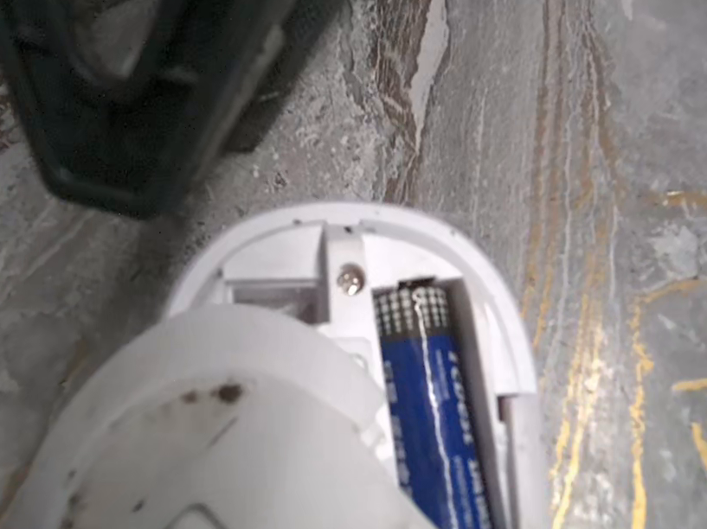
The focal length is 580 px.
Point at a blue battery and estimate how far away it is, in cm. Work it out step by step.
Location: (439, 463)
Edges: (395, 439), (473, 424)
Apparent span = √((473 − 395)² + (439 − 424)²) = 79 px
True span ≈ 1.2 cm
Distance from the camera = focal length × true span / apparent span = 580 × 1.2 / 79 = 8.8 cm
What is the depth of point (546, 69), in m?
0.152
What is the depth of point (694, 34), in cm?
15.7
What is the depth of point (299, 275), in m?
0.090
